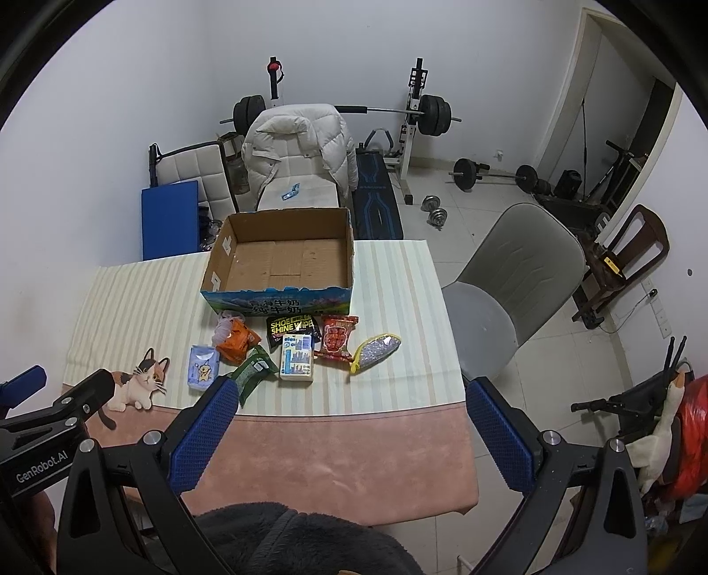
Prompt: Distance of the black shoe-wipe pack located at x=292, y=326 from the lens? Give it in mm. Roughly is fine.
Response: 561

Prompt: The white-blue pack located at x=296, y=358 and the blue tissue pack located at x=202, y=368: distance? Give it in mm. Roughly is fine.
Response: 204

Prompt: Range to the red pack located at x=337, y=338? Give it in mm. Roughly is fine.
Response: 545

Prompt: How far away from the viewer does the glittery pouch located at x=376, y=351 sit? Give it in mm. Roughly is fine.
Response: 537

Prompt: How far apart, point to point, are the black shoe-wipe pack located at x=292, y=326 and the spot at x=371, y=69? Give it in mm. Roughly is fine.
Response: 1884

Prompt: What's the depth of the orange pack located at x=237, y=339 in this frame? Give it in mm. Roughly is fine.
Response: 516

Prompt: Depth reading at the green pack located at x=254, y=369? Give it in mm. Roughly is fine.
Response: 489

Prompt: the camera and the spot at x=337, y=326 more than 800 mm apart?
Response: No.

